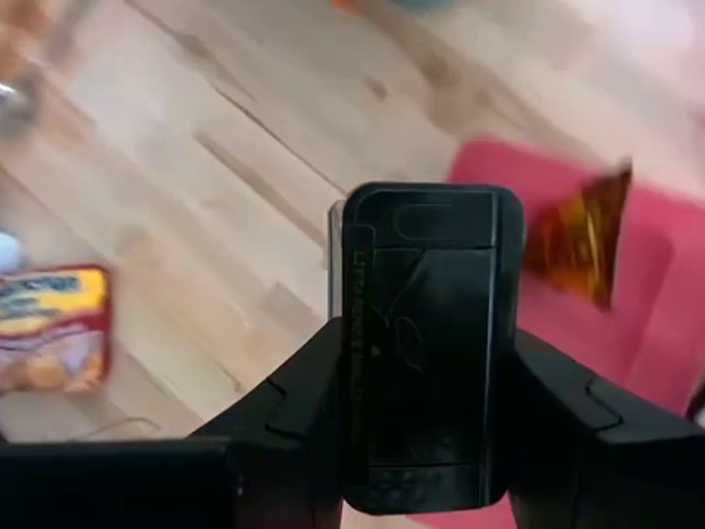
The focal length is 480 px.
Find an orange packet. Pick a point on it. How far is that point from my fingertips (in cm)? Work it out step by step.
Where the fingertips would meet: at (426, 343), depth ≈ 10.9 cm
Orange packet: at (34, 315), depth ≈ 37.7 cm
Ahead = object depth − fingertip depth = 37.7 − 10.9 = 26.8 cm
Right of the fingertips ≈ -28.6 cm
Down from the fingertips ≈ 2.4 cm
Straight-line distance = √(ahead² + right² + down²) = √(26.8² + (-28.6)² + 2.4²) = 39.3 cm
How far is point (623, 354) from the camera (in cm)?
35.6
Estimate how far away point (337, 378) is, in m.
0.078
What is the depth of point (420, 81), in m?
0.377
